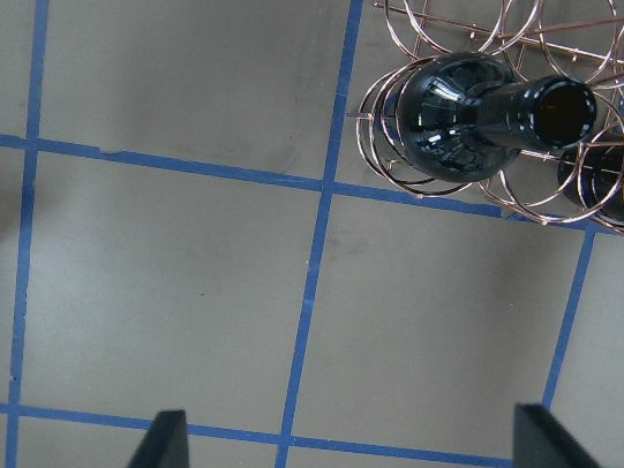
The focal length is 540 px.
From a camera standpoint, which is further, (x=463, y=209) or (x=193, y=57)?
(x=463, y=209)

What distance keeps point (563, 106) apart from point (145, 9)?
1.102 feet

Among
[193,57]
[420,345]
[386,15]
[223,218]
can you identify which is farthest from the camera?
[420,345]

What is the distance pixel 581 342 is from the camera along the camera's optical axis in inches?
19.44

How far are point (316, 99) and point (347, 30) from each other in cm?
6.0

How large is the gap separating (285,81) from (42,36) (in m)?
0.194

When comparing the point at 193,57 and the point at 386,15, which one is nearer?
the point at 386,15

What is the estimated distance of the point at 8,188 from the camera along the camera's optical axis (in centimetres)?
43.8

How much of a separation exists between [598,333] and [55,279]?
0.483 meters

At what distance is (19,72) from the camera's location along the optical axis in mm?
419

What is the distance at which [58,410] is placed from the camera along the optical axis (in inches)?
18.90

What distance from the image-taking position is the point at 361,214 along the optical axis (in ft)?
1.502

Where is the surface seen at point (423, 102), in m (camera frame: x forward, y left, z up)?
(0.290, -0.061, 0.072)

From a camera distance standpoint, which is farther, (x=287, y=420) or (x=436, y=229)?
(x=287, y=420)

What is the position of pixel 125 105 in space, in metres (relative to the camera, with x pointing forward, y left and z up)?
(0.429, 0.151, 0.104)

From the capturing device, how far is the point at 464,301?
1.572 feet

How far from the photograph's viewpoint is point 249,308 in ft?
1.541

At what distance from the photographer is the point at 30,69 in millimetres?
419

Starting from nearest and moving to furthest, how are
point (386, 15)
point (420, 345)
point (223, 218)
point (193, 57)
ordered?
point (386, 15), point (193, 57), point (223, 218), point (420, 345)

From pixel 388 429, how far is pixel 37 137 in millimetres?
397

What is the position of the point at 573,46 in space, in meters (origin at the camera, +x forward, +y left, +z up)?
(0.442, -0.217, 0.155)

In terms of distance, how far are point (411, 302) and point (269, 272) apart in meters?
0.128

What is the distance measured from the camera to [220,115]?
0.435 meters
